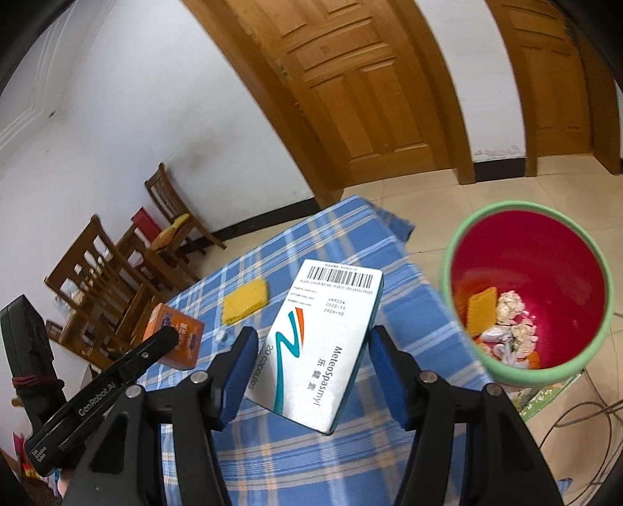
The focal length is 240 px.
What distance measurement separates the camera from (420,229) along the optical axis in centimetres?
104.6

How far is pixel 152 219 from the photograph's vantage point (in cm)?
193.4

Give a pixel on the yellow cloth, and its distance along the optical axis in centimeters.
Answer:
[244, 300], 34.4 centimeters

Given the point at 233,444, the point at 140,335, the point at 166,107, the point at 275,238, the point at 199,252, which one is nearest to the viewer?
the point at 233,444

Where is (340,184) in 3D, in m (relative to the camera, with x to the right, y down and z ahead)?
(0.204, -0.602, 1.595)

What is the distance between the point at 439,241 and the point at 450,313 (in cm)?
87.6

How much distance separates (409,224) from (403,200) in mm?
842

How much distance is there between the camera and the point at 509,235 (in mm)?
267

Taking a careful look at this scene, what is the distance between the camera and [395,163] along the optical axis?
1346 millimetres

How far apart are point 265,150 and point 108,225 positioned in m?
2.50

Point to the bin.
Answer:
(522, 374)

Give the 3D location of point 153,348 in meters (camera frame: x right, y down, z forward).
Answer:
(-0.117, 0.058, 0.141)

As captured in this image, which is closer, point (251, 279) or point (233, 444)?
point (233, 444)

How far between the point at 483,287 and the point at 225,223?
1.88 meters

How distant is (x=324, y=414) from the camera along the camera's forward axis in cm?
8.7

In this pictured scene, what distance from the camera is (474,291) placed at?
343mm

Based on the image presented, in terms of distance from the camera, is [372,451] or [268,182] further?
[268,182]

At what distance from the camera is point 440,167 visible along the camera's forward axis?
49.06 inches

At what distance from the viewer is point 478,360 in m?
0.16
